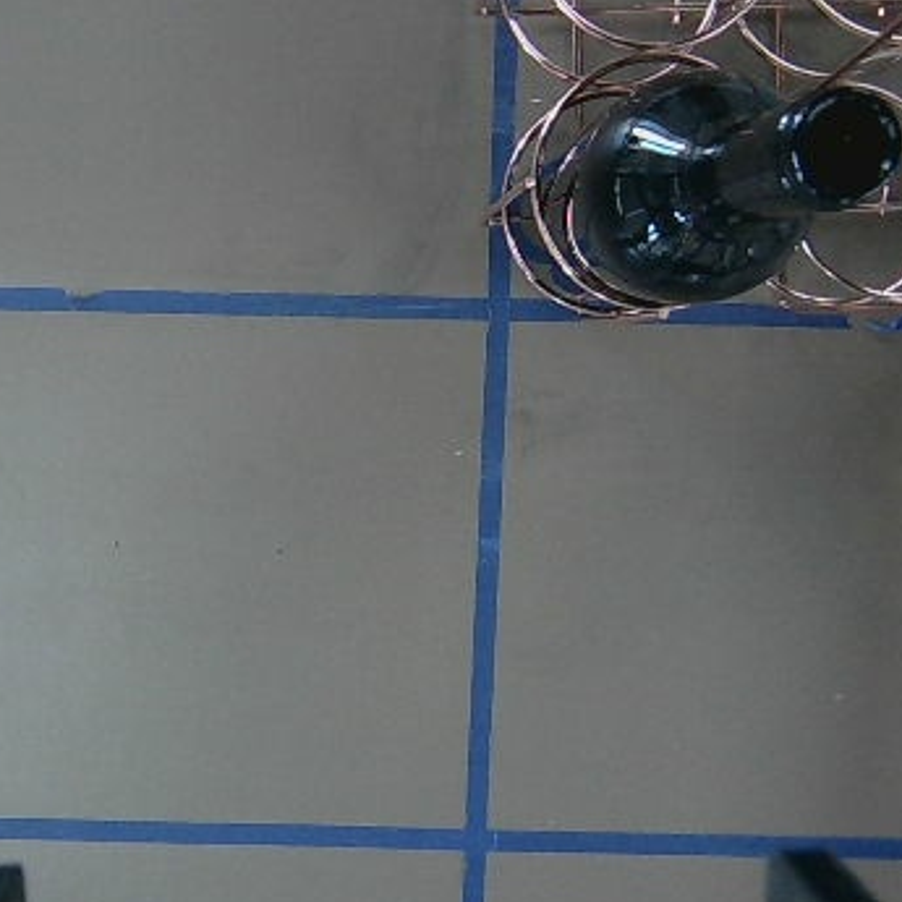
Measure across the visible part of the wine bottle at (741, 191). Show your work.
Physical span ≈ 6.7 cm
Endpoints: (650, 83), (792, 251)
Span in pixels = sqrt((792 - 650)^2 + (251 - 83)^2) = 220 px
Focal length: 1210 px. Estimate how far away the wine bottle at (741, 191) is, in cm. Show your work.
Distance from the camera = focal length * physical span / span in pixels = 1210 * 6.7 / 220 = 36.9 cm
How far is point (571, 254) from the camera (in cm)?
43.0
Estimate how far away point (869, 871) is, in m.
0.548
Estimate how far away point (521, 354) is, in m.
0.531
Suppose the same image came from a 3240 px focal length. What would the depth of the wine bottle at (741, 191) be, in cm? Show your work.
Distance from the camera = focal length * physical span / span in pixels = 3240 * 6.7 / 220 = 98.7 cm
